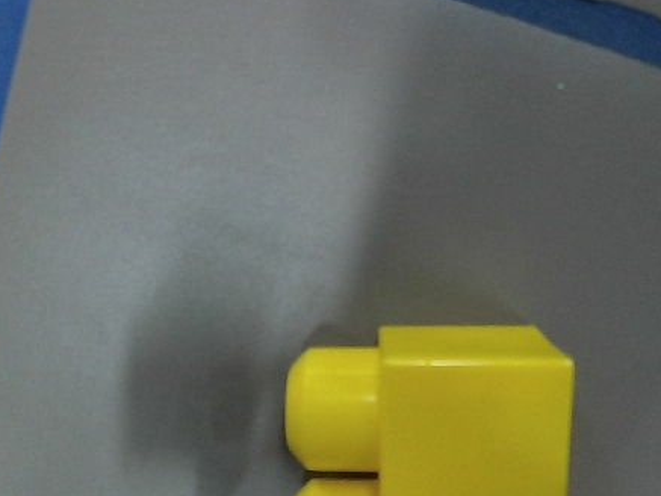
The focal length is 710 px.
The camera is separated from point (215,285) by 17.7 cm.
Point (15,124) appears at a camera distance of 17.2 cm.
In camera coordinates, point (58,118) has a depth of 17.1 cm.
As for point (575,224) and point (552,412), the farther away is point (575,224).
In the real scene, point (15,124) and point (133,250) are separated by 4.1 cm, point to point.
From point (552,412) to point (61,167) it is 12.6 cm.
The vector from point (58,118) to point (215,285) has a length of 5.4 cm.
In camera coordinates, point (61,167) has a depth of 17.3 cm.
